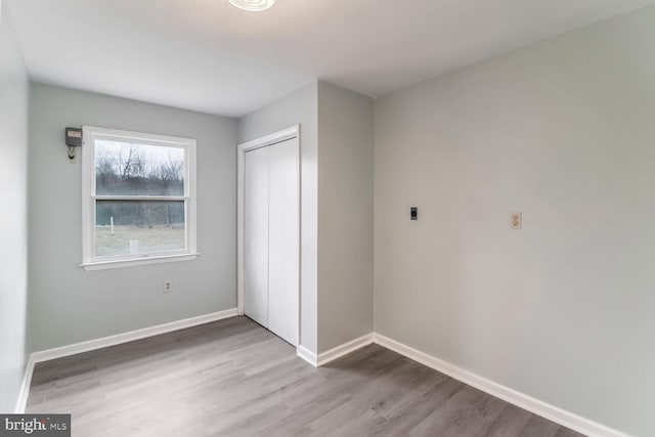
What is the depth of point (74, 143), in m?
2.840
